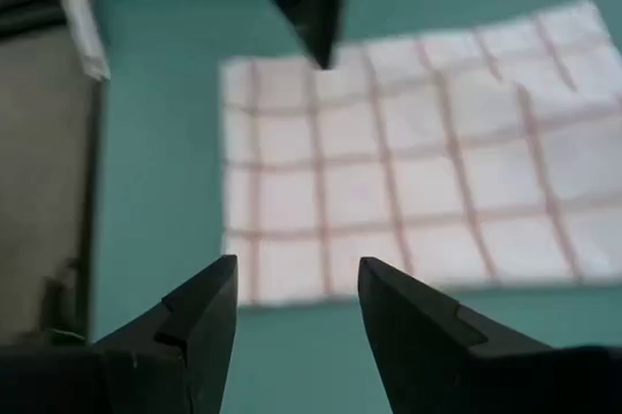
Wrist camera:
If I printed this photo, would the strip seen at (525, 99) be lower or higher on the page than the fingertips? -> higher
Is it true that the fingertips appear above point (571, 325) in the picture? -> yes
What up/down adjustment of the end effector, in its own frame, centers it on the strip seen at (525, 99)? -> up 3.2 cm
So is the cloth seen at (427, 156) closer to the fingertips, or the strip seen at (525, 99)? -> cloth
